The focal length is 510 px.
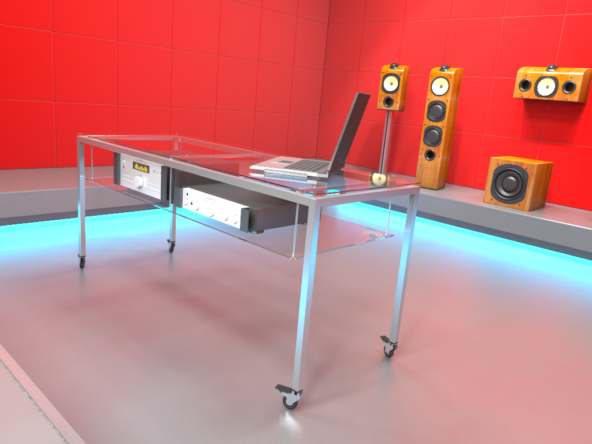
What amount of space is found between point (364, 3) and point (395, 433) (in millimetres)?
4847

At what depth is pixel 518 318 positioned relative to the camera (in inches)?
97.2

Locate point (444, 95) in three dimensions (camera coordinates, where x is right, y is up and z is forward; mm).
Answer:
(1241, 1057, 4291)

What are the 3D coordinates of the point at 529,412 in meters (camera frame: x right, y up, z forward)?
(0.77, -0.63, 1.69)

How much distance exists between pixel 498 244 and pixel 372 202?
1361 millimetres

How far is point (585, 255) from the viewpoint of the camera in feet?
11.9

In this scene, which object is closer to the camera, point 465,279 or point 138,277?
point 138,277

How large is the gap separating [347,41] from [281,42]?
77cm

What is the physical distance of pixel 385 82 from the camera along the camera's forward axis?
4.66 meters

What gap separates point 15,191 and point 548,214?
3.62 meters

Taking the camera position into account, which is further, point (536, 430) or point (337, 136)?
point (337, 136)

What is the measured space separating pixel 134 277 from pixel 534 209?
9.84ft

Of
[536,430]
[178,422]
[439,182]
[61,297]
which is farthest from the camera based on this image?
[439,182]

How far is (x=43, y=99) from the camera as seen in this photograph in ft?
12.5

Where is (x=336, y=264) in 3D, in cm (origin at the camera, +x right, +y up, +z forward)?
(24, -25, 304)

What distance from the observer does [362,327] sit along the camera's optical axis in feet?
7.28

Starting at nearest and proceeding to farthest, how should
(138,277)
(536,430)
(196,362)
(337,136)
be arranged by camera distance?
(536,430) < (196,362) < (138,277) < (337,136)

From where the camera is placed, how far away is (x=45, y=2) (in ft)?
12.0

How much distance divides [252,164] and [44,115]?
8.74 feet

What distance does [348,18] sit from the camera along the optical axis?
218 inches

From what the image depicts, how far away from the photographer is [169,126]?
15.1 ft

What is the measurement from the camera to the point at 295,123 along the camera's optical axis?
18.8 feet

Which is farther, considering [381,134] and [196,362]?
[381,134]
